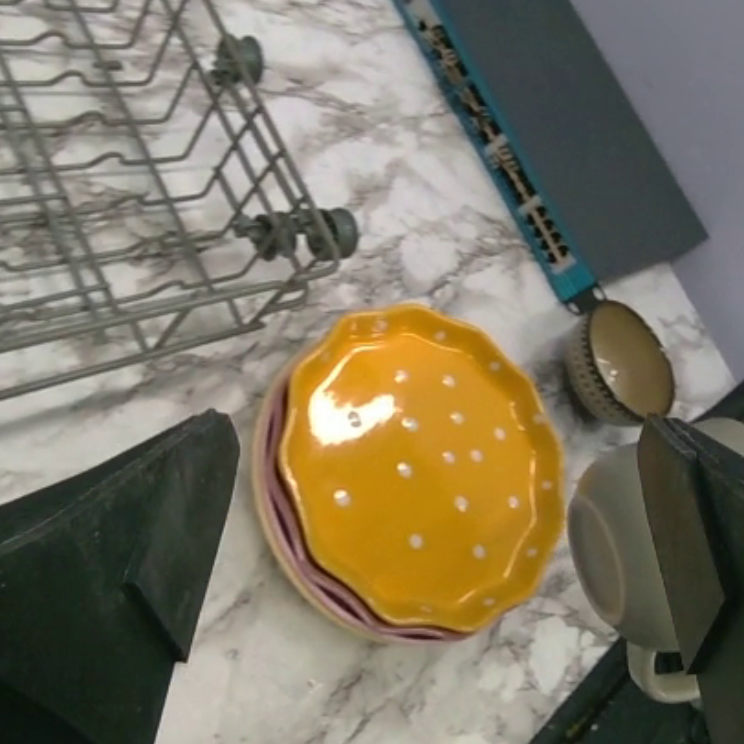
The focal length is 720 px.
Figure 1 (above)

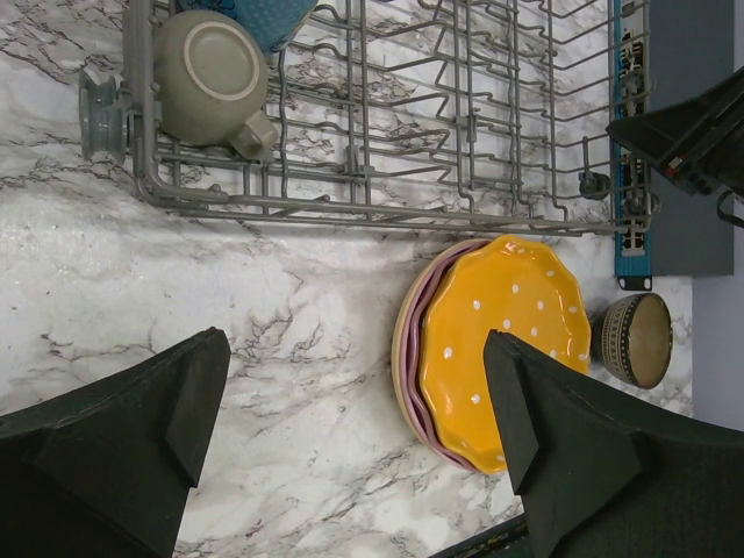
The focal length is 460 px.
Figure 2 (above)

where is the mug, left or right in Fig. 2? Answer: Left
